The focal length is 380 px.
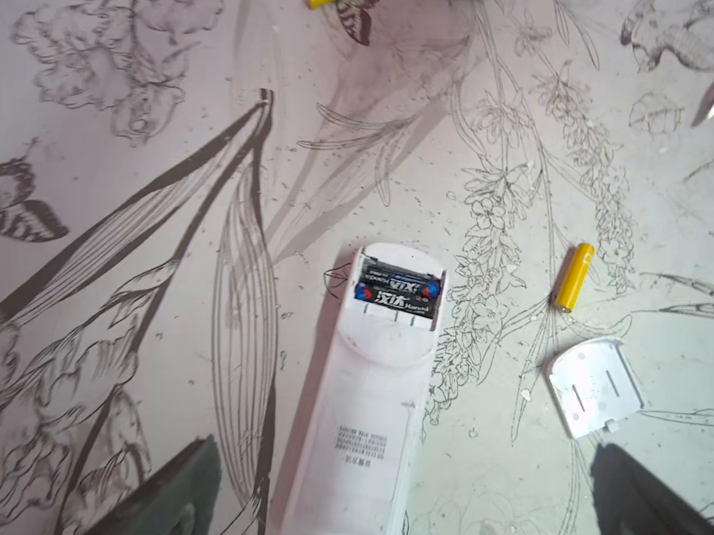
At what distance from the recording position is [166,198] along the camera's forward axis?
247 mm

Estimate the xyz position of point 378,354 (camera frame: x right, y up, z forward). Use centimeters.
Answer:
(1.2, -4.2, 20.1)

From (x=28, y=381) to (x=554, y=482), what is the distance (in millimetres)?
279

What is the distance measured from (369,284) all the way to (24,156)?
0.224m

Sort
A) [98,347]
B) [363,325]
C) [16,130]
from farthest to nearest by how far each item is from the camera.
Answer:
[16,130] → [98,347] → [363,325]

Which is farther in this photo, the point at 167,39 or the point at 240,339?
the point at 167,39

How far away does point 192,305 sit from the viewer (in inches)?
9.05

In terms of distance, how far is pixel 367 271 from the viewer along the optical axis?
217mm

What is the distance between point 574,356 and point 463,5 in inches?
10.17

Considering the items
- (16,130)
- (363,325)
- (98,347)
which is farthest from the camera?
(16,130)

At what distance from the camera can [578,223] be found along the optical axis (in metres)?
0.236

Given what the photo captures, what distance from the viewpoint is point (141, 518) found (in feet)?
0.254

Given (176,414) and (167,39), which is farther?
(167,39)

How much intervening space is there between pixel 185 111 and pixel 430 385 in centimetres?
22.4

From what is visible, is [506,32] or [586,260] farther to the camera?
[506,32]

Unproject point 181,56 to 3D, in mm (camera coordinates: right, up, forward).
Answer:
(-120, 138, 276)

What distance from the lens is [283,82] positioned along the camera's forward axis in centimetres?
26.9

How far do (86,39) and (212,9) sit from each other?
8.6cm

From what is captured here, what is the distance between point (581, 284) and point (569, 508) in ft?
0.374

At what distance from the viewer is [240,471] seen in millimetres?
207

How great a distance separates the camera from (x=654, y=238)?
0.231 meters

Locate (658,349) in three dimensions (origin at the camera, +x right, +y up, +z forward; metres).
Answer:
(0.183, -0.047, 0.213)

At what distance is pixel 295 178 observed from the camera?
0.249 m
